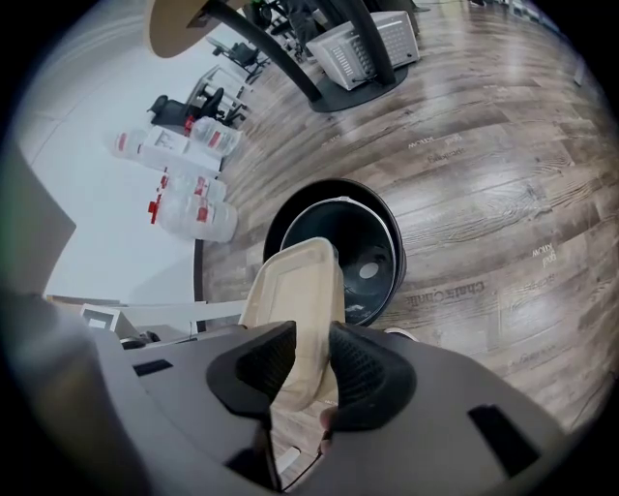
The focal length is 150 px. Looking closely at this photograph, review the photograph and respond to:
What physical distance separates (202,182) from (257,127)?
0.68 m

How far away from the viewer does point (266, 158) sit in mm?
830

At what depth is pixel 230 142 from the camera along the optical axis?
1.24 meters

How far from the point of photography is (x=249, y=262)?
78.1cm

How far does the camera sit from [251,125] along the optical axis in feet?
3.73

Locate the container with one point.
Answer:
(299,277)

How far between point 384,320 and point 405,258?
0.595ft

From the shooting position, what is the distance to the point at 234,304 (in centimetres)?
52.9

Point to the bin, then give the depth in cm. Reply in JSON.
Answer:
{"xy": [394, 233], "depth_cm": 15.8}

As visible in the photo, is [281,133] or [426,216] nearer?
[426,216]

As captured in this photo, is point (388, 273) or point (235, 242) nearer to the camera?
point (388, 273)

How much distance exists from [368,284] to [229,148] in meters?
1.82

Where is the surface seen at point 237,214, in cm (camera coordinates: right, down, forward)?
(-49.7, -25.2, 92.6)

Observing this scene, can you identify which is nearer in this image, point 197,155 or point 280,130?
point 280,130

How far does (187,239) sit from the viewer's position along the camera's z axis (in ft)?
4.12

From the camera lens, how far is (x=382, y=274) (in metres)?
0.36

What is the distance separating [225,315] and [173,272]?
115.7cm

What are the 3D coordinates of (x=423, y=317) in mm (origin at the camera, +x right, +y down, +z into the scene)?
(291, 170, 312)

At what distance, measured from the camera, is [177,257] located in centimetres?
115.2
